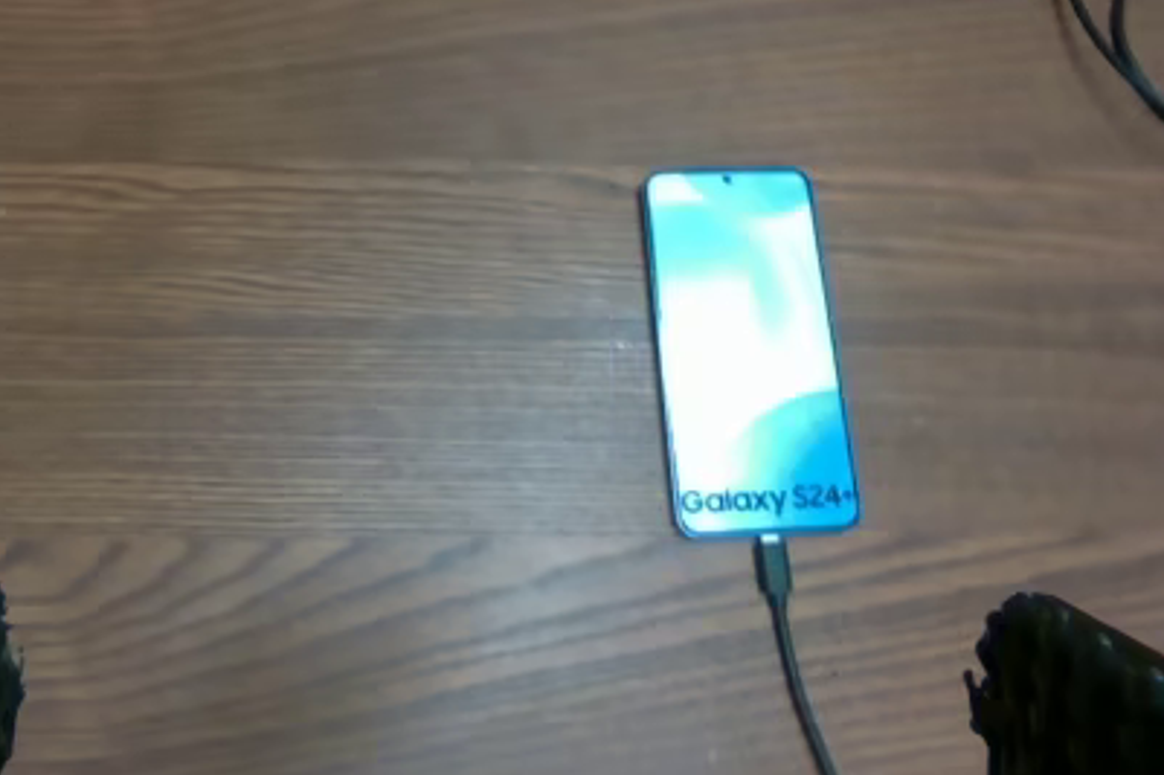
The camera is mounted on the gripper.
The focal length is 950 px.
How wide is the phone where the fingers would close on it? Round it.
8 cm

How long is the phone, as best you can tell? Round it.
16 cm

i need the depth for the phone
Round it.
39 cm

